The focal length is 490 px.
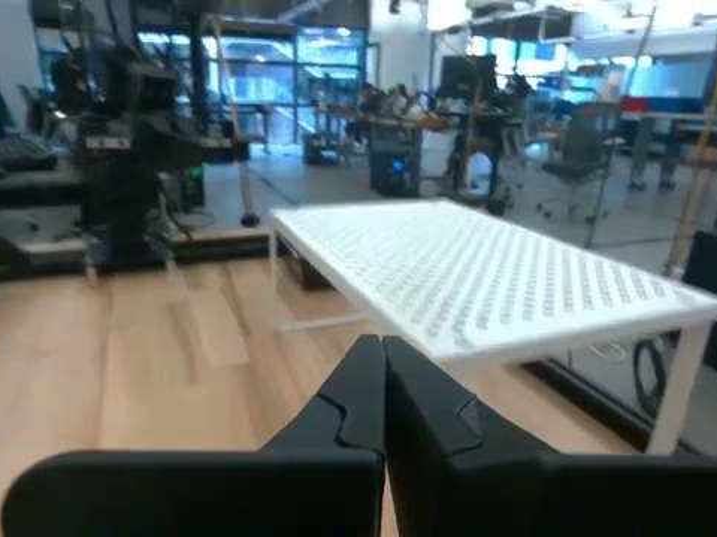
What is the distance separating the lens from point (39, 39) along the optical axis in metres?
4.17

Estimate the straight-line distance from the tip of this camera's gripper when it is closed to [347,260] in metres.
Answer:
0.25

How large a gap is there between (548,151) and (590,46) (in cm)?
94.8

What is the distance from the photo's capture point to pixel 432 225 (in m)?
0.47

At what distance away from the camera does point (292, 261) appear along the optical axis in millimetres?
692

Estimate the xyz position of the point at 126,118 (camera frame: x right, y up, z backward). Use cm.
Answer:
(-27.2, 17.6, -55.6)

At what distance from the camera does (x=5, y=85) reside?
4.20 m

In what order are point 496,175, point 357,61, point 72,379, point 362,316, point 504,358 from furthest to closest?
point 357,61
point 496,175
point 362,316
point 72,379
point 504,358

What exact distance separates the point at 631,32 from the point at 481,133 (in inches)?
57.73

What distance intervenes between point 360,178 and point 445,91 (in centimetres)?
115.7

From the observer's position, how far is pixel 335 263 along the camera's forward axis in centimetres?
35.0

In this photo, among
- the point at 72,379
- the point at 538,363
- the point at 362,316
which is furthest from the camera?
the point at 362,316

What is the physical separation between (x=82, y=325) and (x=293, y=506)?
581mm

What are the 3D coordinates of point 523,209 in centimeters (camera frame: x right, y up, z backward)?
(147.9, 53.0, -441.2)

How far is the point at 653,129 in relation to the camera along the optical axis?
4.37 meters

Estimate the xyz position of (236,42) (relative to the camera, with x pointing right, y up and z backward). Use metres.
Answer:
(-1.145, 2.124, -4.508)

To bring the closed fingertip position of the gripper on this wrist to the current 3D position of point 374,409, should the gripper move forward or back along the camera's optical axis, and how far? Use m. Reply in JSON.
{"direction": "back", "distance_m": 0.038}

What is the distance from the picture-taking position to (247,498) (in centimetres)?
3.4

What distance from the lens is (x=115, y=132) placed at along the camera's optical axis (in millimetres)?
524

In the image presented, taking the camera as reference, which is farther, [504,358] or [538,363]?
[538,363]

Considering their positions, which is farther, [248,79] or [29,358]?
[248,79]

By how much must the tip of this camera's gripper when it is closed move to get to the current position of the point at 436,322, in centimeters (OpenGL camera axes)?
(3.6, -1.0, -15.4)

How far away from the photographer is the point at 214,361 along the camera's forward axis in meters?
0.47

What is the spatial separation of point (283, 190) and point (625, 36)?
3.23 meters

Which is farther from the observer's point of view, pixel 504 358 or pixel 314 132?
pixel 314 132

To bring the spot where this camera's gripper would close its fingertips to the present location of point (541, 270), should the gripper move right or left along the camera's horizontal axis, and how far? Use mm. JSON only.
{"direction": "right", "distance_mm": 124}

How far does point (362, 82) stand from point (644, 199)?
10.337 ft
